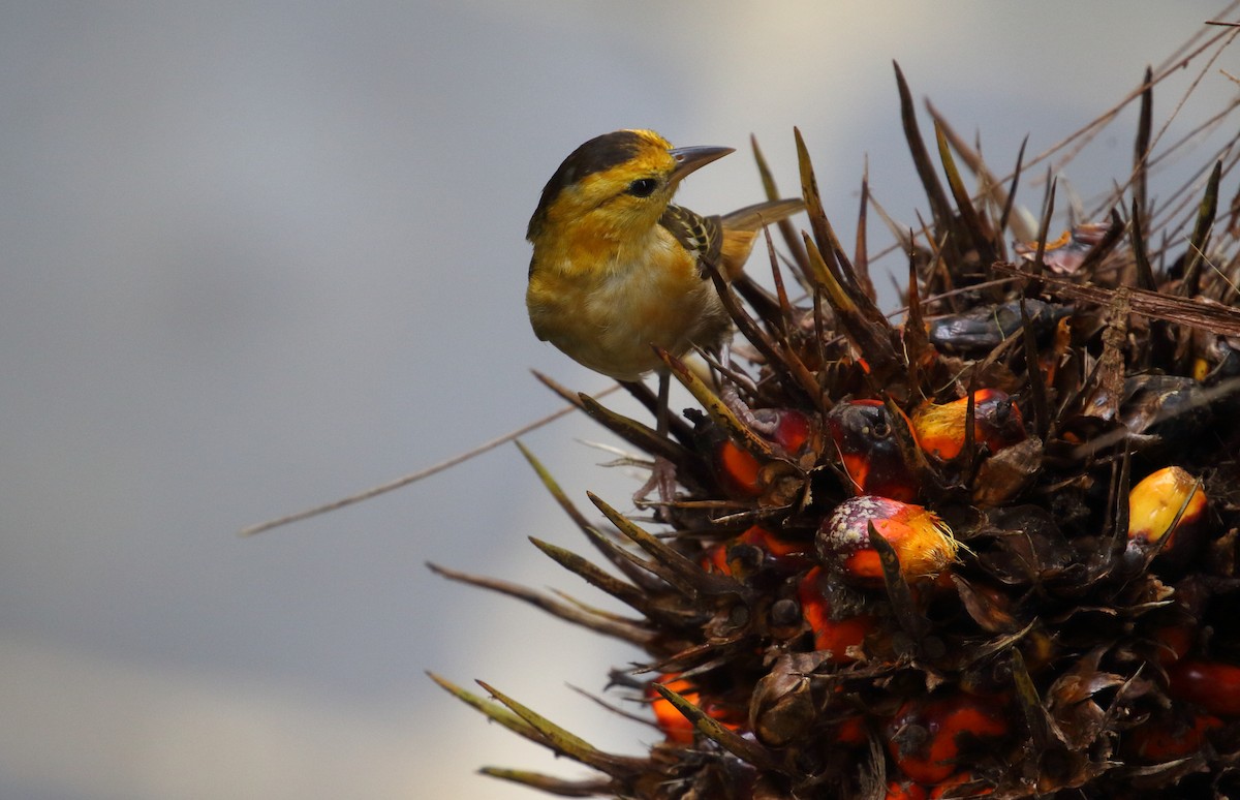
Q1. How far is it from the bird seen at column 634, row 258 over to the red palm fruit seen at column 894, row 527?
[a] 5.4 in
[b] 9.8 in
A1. [a]

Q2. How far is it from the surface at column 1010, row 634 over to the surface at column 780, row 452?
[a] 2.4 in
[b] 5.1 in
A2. [a]

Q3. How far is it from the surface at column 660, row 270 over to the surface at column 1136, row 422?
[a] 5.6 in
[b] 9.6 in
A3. [a]

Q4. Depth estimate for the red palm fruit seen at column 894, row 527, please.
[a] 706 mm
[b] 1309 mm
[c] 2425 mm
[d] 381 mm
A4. [d]

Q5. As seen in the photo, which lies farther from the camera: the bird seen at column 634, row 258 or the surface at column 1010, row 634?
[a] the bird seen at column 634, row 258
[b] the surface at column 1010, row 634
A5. [a]

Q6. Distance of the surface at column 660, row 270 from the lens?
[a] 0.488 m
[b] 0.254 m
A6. [a]

